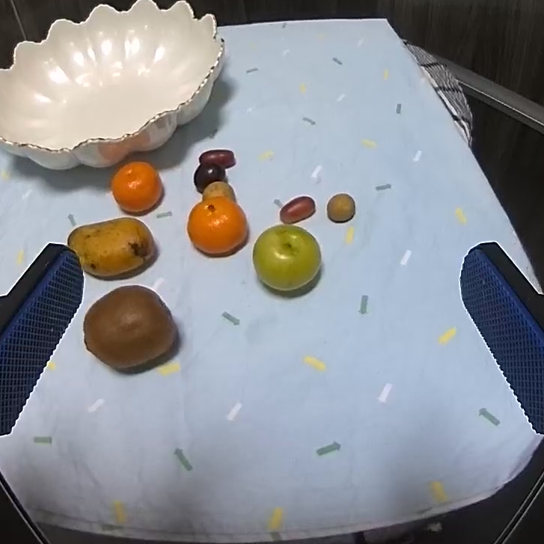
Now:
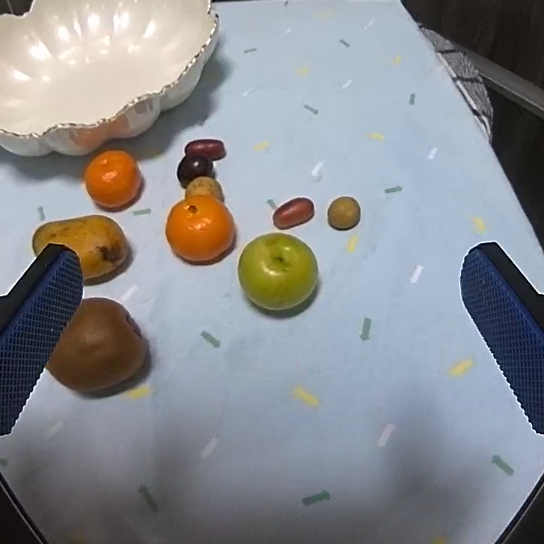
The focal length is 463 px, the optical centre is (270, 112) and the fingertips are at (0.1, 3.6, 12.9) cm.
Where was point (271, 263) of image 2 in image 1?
[281, 248]
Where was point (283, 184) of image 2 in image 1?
[288, 186]
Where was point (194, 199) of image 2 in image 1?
[211, 200]
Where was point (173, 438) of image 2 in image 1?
[203, 405]
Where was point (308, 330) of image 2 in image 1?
[315, 308]
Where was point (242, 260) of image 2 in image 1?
[256, 248]
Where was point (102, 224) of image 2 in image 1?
[132, 225]
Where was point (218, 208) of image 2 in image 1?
[233, 207]
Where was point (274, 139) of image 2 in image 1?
[278, 148]
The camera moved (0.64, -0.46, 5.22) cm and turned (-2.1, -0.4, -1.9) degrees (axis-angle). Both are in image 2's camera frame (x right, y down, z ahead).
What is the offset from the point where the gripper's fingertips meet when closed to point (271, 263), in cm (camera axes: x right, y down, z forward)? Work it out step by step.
Match in image 1: (281, 248)
Lens distortion: small
With the camera's turn undone = (281, 248) rotated by (2.1, 0.4, 1.9) degrees = (280, 230)
Shift in y = 230 - 263 = -33 px
Pixels from centre = 230 - 112 = 118 px
Depth = (focal length · move down - pixels from centre · move ahead) / shift = (463 · (-0.46) - 118 · 5.22) / (-33) = (-212.98 - 615.96) / (-33) = -828.94 / (-33) = 25.1 cm
Right of the camera ≈ 0.1 cm
Down from the camera ≈ 8.5 cm
From the fingertips = (right, down, depth) - fingertips = (0.1, 8.5, 25.1) - (0.1, 3.6, 12.9) = (0.0, 4.9, 12.2) cm
Is that point where the fingertips would close? no
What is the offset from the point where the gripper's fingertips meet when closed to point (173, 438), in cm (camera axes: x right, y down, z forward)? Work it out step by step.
Match in image 1: (203, 405)
Lens distortion: too large to triangulate
Depth by eye ≈ 20.7 cm
Right of the camera ≈ -5.4 cm
Down from the camera ≈ 18.3 cm
From the fingertips = (right, down, depth) - fingertips = (-5.4, 18.3, 20.7) - (0.1, 3.6, 12.9) = (-5.5, 14.7, 7.8) cm
Is that point where the fingertips would close? no
